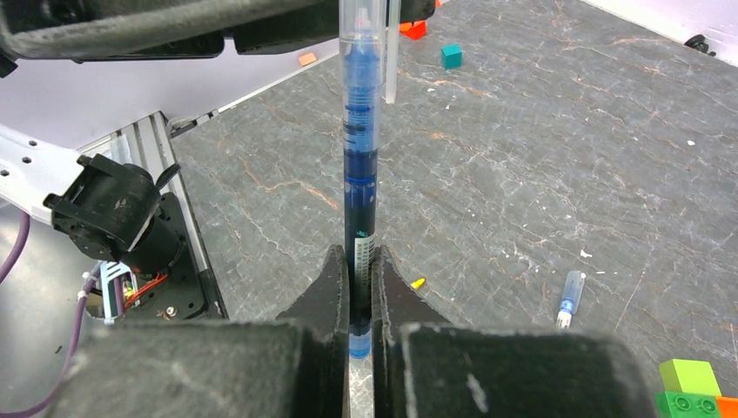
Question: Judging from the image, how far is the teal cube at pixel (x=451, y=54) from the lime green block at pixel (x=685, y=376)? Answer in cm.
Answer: about 46.8 cm

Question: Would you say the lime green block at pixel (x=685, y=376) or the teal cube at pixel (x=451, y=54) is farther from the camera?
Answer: the teal cube

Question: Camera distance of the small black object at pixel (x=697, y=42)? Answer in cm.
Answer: about 51.9 cm

